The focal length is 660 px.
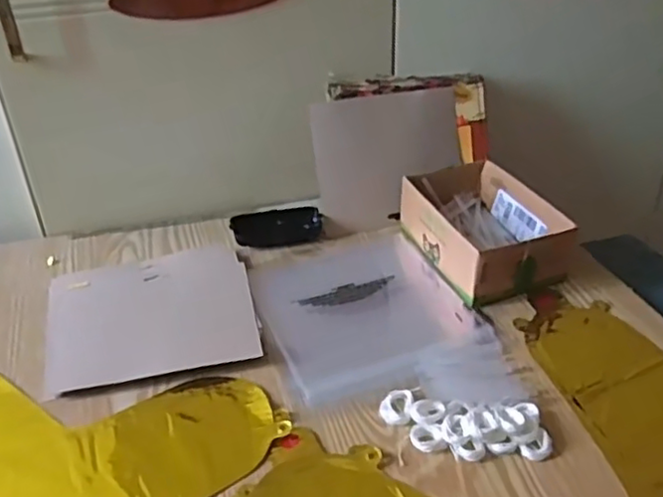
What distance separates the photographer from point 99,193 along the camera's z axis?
81.9 centimetres

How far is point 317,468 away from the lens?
52.3 cm

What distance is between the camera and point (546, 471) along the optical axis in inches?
20.51

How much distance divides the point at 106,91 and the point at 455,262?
1.456 feet

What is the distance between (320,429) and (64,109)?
473 millimetres

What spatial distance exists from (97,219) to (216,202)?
14.8cm

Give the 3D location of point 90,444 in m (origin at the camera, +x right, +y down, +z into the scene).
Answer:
(-0.203, 0.166, 0.560)

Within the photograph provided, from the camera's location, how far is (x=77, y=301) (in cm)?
69.8

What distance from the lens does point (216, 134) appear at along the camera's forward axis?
2.725ft

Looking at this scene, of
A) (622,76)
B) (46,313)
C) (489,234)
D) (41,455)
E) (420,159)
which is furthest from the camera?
(622,76)

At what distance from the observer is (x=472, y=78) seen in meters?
0.853

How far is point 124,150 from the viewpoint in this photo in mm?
805

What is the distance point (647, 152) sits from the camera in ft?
3.435

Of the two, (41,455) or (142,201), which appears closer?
(41,455)

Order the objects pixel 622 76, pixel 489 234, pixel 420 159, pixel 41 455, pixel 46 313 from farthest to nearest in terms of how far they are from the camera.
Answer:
pixel 622 76, pixel 420 159, pixel 489 234, pixel 46 313, pixel 41 455

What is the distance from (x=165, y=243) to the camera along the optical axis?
0.821 m

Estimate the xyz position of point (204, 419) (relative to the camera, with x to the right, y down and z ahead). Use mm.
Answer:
(-111, 150, 578)

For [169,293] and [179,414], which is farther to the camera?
[169,293]

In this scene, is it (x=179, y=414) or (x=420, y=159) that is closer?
(x=179, y=414)

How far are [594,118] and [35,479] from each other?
870mm

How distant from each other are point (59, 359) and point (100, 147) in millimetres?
277

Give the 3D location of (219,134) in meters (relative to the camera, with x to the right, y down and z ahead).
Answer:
(-0.141, -0.143, 0.831)

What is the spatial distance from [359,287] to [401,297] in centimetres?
5.0
